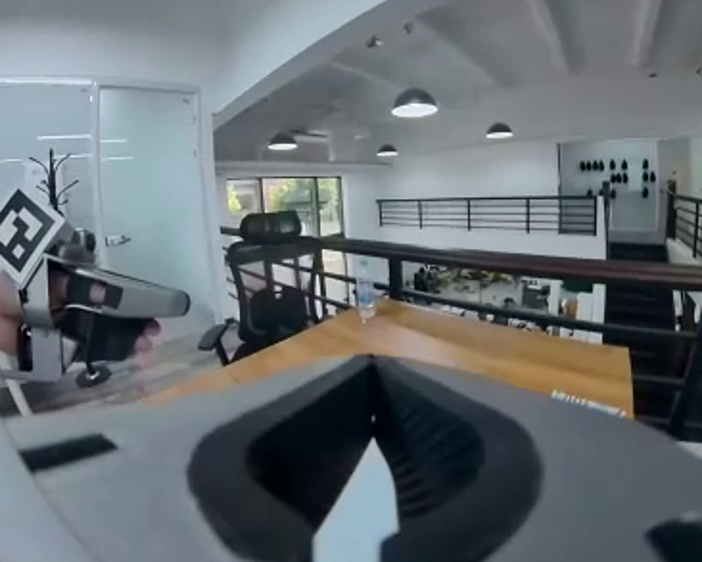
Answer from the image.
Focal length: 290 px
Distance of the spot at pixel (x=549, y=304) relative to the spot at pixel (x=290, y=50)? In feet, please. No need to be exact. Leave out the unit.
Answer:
22
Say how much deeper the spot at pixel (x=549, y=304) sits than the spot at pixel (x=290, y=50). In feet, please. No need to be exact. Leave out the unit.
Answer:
14
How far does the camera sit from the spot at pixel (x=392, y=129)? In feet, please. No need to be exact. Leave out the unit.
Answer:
22
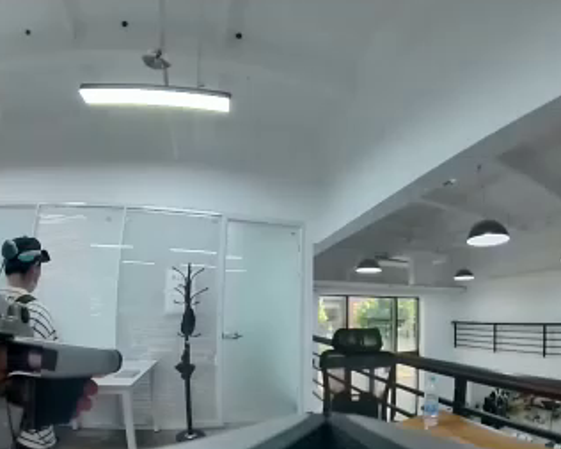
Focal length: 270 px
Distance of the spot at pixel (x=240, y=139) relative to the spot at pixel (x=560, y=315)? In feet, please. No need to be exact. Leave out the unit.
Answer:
23
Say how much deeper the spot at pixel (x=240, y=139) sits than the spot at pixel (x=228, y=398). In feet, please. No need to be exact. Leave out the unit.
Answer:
3
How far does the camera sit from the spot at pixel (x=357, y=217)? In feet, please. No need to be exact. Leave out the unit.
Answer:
8
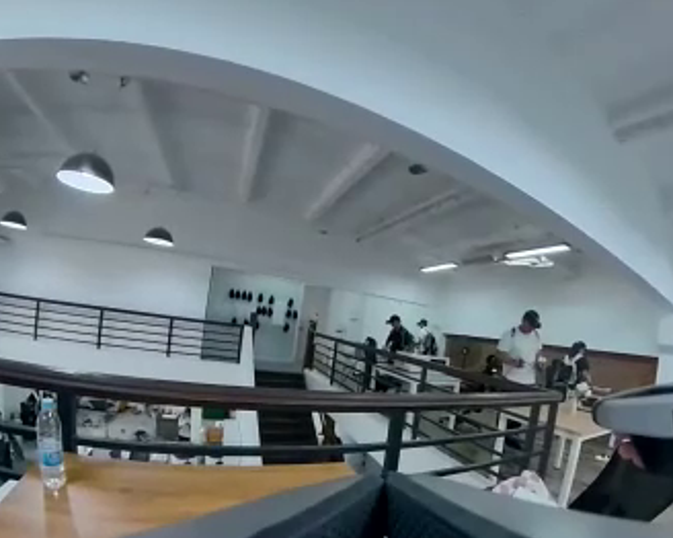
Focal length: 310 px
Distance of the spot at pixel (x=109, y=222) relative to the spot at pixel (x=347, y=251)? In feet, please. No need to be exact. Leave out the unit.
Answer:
17
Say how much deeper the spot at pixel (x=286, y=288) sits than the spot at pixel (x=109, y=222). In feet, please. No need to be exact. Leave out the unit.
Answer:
6
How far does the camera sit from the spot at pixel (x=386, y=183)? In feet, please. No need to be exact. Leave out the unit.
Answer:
16
